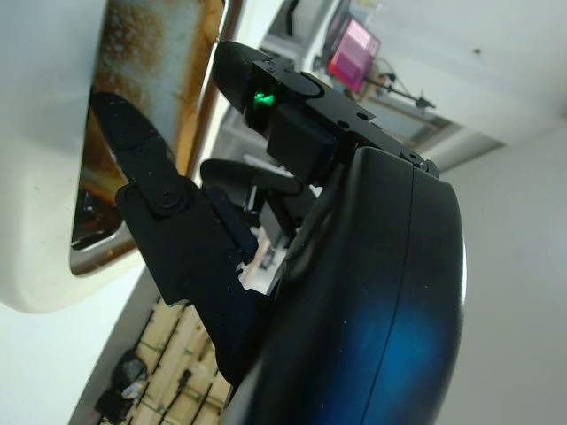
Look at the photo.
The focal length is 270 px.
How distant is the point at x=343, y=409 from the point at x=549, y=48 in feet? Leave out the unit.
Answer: 12.3
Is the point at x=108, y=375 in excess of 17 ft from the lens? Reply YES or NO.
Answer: NO
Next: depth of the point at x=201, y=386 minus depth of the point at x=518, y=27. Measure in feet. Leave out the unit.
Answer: 2.1
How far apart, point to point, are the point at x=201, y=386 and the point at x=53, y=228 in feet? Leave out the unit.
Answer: 11.7
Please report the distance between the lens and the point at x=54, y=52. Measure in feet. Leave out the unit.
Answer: 0.2
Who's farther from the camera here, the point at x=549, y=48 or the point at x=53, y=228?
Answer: point at x=549, y=48
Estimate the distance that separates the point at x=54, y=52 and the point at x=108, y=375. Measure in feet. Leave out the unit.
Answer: 12.5
